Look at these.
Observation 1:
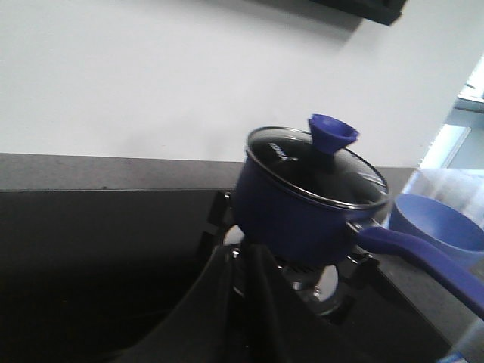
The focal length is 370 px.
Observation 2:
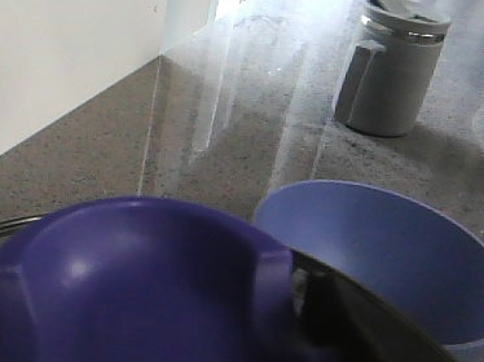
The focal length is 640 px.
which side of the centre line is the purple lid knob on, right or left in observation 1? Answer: right
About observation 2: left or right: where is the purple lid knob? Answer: left
